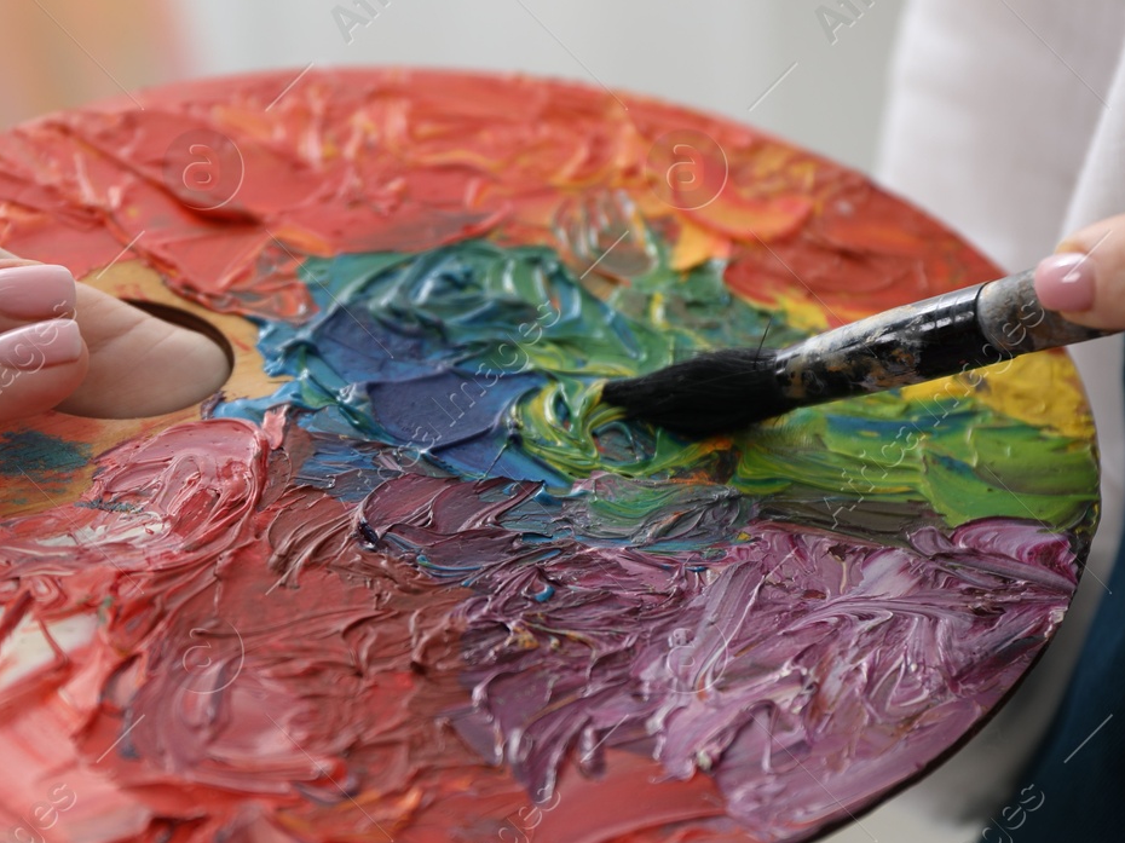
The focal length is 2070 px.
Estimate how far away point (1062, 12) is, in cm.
52.0
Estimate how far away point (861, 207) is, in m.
0.506
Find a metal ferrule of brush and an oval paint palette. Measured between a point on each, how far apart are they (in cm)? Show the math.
Metal ferrule of brush: pixel (924, 341), depth ≈ 40.7 cm
Oval paint palette: pixel (409, 535), depth ≈ 40.1 cm
Offset in the image plane ≈ 10.8 cm
Depth offset = 40.7 − 40.1 = 0.6 cm
Total distance = √(offset in the image plane² + depth offset²) = √(10.8² + 0.6²) = 10.8 cm
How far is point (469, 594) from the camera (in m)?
0.387
